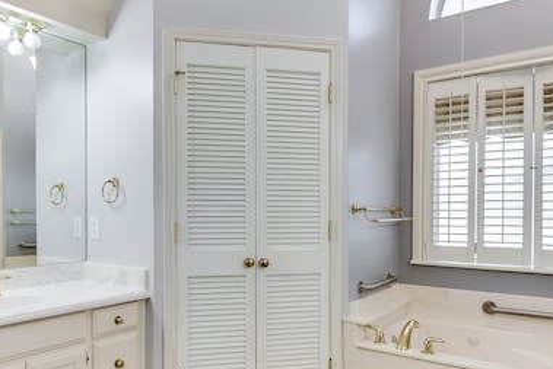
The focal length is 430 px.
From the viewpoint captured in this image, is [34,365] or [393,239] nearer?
[34,365]

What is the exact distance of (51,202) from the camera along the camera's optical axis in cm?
248

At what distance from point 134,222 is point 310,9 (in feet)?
4.96

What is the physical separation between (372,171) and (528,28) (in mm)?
1315

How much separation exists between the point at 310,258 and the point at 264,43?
119cm

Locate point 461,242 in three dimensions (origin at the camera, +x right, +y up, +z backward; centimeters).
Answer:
(127, -41, -298)

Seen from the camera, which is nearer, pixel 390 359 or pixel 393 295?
pixel 390 359

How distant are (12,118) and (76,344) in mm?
1333

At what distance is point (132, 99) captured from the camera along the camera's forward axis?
7.70 feet

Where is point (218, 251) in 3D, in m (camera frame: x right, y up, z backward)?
(-0.31, -0.36, -2.25)

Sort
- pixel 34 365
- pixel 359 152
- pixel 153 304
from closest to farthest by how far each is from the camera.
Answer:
pixel 34 365 < pixel 153 304 < pixel 359 152

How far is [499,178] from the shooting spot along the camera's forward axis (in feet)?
9.39

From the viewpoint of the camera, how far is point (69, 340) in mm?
1859

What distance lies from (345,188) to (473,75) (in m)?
1.30

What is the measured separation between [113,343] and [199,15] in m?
1.72

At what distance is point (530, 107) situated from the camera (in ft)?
9.16

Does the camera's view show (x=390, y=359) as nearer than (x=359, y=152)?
Yes

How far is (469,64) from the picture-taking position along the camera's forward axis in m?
2.98

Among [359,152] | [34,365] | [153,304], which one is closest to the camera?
[34,365]

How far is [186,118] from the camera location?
7.40 feet

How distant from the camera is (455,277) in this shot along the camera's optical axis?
2.97 m

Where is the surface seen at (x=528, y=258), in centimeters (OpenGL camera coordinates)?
(160, -48, -275)

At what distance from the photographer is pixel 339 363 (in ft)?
7.78
